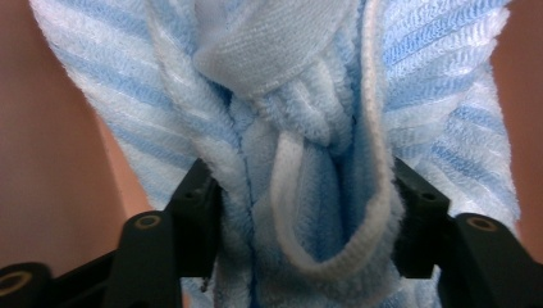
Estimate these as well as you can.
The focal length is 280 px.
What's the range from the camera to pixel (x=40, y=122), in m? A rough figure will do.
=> 0.10 metres
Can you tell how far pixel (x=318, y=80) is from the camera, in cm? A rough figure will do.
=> 7 centimetres
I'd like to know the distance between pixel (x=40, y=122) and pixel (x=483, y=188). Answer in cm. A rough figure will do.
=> 16 centimetres
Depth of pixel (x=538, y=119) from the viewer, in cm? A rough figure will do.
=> 11 centimetres
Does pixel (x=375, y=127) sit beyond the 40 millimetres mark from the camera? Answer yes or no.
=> yes
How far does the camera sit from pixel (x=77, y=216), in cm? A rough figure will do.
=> 11 centimetres
